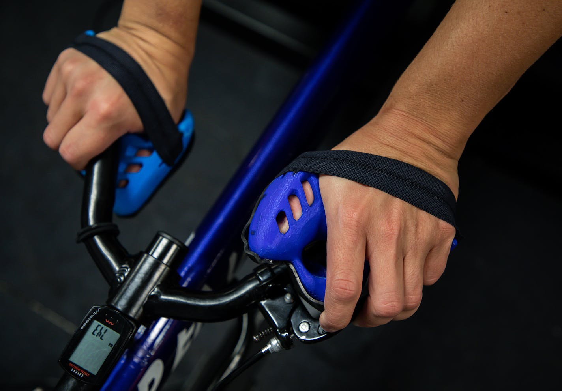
1. I'm curious how long the cycling computer at pixel column 97, row 345 is. A rough figure will do.
around 5 centimeters
2. Any idea how wide the brake lever clamp is? A rough figure will do.
around 3 centimeters
3. Test: the cycling computer at pixel column 97, row 345 width greater than 2 centimeters? True or false?
true
